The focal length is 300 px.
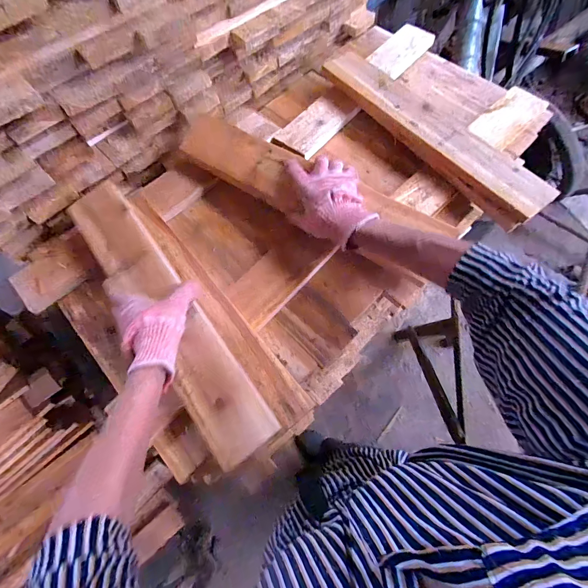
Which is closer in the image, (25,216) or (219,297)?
(219,297)

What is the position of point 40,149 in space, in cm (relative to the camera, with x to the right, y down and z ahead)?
(-40.1, -23.0, 48.1)

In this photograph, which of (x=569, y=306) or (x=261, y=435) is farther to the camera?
(x=261, y=435)

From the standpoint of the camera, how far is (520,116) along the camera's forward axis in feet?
2.013

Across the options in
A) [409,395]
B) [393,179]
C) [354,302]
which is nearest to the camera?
[354,302]

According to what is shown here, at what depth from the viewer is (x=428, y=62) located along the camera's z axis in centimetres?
74.1

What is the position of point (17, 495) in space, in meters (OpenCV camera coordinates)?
(-0.828, 0.603, 0.908)

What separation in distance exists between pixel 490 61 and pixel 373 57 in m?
1.010

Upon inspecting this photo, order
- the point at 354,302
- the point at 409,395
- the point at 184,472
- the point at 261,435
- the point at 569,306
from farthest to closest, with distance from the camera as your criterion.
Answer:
the point at 409,395, the point at 354,302, the point at 184,472, the point at 261,435, the point at 569,306

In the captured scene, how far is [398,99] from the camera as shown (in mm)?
609

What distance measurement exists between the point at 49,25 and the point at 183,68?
194mm

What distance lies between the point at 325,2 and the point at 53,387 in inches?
48.12

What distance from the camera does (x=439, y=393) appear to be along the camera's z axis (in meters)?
0.996

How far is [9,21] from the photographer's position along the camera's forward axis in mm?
359

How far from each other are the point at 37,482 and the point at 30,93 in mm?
1096

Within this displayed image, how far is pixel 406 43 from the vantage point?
74.0 cm

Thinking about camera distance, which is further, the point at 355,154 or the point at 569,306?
the point at 355,154

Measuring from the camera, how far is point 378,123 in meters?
0.623

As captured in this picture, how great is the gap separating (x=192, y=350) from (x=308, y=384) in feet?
0.799

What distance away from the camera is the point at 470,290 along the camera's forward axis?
0.332m

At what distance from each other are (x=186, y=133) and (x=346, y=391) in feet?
3.646

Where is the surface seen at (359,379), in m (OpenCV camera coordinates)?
(0.284, 0.375, 1.324)

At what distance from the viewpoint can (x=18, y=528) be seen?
0.913 metres
